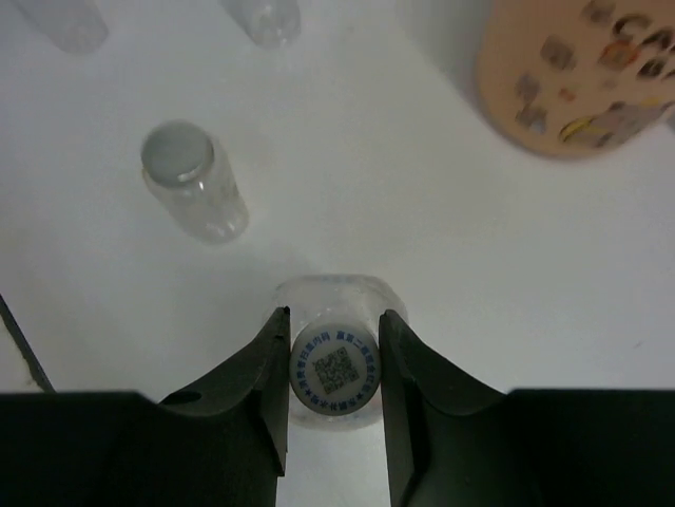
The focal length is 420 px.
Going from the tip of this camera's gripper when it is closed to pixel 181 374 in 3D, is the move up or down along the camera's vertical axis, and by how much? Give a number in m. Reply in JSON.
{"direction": "down", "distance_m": 0.090}

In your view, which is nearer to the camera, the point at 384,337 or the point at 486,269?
the point at 384,337

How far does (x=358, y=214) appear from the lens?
44.3cm

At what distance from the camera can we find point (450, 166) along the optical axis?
45.8 cm

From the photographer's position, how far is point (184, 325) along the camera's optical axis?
411 mm

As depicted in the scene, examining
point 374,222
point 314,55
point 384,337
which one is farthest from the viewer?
point 314,55

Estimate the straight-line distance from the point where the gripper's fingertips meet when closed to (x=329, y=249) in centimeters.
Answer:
28.6

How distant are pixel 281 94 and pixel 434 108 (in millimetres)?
178

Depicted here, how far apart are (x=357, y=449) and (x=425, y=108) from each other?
0.37m

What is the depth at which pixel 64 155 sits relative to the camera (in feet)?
1.50

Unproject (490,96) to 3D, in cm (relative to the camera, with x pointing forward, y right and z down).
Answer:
(44.3, 15.6, -17.4)

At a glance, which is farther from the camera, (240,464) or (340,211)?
(340,211)

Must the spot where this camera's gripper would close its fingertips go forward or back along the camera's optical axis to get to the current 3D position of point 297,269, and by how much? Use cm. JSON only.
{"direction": "forward", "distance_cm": 27.8}

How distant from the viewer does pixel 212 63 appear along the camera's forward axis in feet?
1.60

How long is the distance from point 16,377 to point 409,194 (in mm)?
429

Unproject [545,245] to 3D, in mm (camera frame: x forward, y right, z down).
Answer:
(436, 212, -14)

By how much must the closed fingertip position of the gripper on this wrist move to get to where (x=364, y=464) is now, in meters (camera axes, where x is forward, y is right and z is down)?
(0.231, 0.020, 0.168)

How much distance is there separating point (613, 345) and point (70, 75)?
2.193 feet

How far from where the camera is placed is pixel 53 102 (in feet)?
1.55

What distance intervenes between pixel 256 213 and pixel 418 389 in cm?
38.3

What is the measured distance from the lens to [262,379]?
8.6 centimetres

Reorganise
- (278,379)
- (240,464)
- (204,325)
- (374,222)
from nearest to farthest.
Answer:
(240,464) → (278,379) → (204,325) → (374,222)

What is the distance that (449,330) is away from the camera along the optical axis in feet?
1.35

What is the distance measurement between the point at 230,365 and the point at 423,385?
4.3 centimetres

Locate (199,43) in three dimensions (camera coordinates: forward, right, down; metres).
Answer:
(0.496, -0.176, -0.259)

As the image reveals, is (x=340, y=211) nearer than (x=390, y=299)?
No

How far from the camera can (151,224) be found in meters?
0.44
